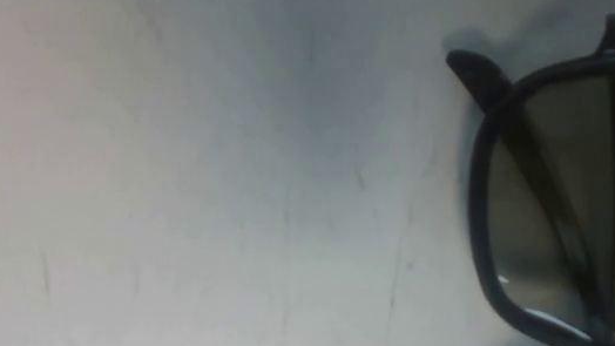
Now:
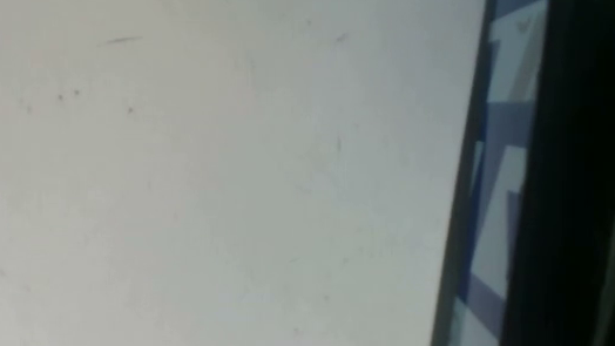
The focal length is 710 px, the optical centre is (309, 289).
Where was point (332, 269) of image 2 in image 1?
out of view
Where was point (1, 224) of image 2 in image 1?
out of view
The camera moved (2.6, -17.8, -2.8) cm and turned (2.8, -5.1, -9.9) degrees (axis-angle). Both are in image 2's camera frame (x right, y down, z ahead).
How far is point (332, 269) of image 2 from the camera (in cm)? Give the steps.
Match in image 1: out of view, so can't triangulate
Depth by eye ≈ 15.3 cm
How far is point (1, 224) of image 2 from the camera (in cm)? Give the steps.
Match in image 1: out of view, so can't triangulate
Depth by eye ≈ 15.0 cm
